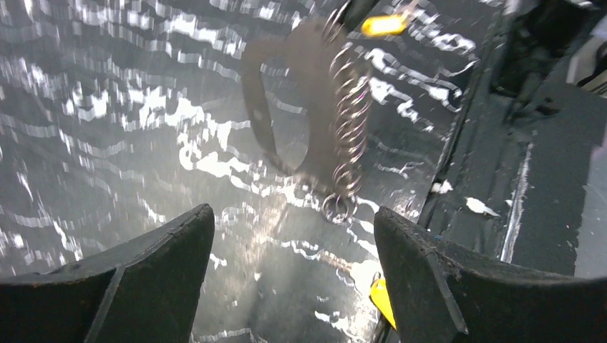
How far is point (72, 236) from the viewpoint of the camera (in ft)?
0.825

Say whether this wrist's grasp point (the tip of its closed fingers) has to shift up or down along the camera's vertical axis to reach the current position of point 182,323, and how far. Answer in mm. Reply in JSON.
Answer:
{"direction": "down", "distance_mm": 35}

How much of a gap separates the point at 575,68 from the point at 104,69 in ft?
1.658

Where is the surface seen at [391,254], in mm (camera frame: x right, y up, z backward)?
(37, -31, -122)

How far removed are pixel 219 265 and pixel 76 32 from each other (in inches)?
12.21

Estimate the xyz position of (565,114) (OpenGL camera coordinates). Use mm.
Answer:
(271, 61, -309)

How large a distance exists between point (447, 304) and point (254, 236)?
0.193 meters

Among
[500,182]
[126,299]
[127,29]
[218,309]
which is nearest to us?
[126,299]

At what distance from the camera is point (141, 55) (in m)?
0.328

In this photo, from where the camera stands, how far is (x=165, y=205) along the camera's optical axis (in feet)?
0.866

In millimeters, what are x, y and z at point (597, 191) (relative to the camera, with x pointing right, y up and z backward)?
(271, -15, -277)

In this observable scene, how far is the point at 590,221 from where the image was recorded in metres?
0.265

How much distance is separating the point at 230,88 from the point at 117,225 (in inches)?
6.43

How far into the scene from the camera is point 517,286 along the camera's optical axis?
0.174ft

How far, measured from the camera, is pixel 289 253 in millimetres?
250

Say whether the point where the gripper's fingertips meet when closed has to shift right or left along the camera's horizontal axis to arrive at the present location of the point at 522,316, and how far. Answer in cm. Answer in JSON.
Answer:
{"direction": "right", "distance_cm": 4.1}

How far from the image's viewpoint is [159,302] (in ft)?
0.296

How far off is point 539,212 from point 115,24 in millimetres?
471

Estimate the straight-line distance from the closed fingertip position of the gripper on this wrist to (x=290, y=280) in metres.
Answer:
0.114

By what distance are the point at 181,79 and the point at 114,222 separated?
0.154 meters

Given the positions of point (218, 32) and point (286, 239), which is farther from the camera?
point (218, 32)

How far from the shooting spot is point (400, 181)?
278 mm

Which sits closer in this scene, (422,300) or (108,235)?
(422,300)

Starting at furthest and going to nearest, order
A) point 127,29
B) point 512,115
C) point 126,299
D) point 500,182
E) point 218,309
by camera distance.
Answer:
point 127,29 → point 512,115 → point 500,182 → point 218,309 → point 126,299

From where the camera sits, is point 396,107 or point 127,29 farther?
point 127,29

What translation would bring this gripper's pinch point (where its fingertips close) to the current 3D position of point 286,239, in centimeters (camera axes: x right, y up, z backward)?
(-0.7, -3.5, -10.6)

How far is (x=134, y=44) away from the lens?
33.4cm
